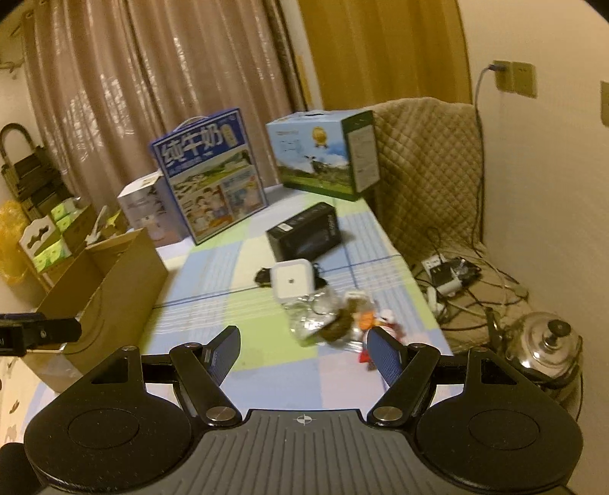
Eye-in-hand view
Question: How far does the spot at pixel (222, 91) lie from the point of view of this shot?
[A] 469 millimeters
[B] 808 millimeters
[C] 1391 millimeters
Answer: C

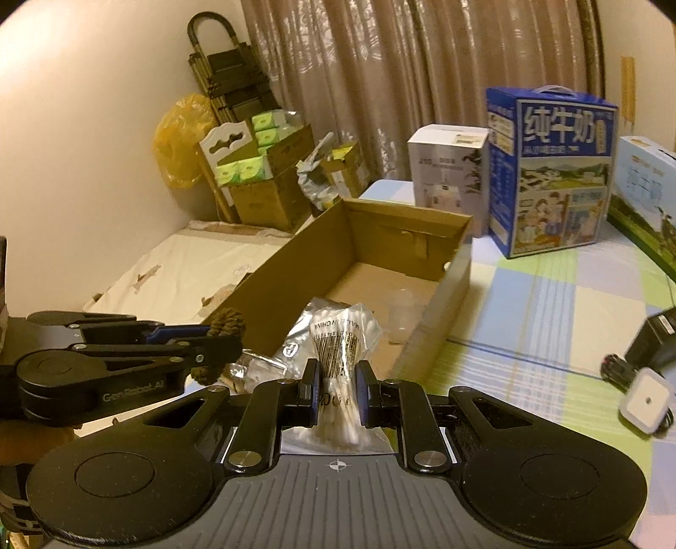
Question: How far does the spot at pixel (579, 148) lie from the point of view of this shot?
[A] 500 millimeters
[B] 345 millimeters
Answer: B

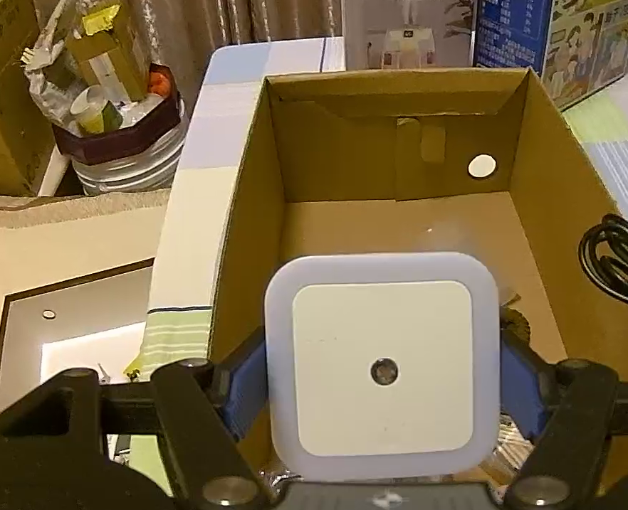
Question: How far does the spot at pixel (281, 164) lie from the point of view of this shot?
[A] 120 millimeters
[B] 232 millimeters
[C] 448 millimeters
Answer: C

